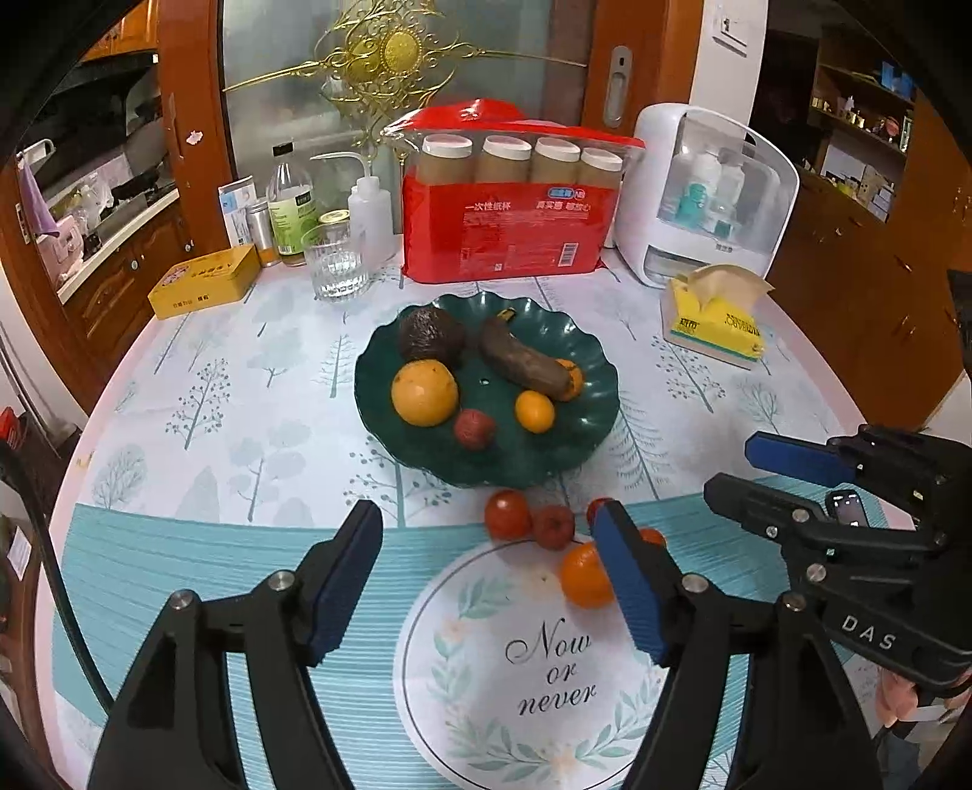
Prompt: quick one: x, y, z of the dark avocado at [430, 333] from the camera in mm? axes x right, y down, z forward.
Response: -46, -68, 314

